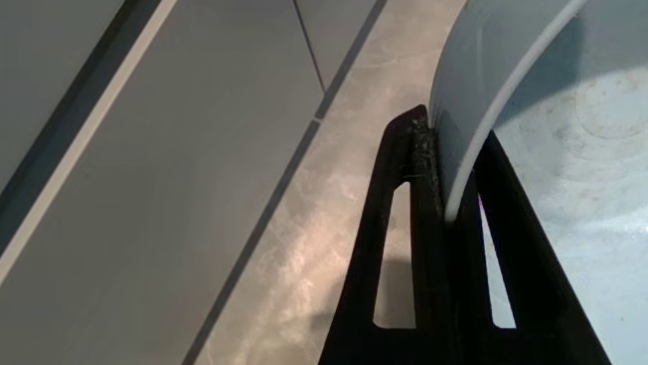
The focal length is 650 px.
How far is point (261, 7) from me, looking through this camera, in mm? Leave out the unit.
406
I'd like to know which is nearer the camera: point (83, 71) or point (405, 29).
point (83, 71)
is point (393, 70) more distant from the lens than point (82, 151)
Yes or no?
Yes.
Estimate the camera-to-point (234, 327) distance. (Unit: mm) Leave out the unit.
674
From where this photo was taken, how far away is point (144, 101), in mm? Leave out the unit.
327
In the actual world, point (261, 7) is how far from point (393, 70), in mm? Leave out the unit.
343
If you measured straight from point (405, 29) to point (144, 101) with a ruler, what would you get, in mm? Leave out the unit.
477
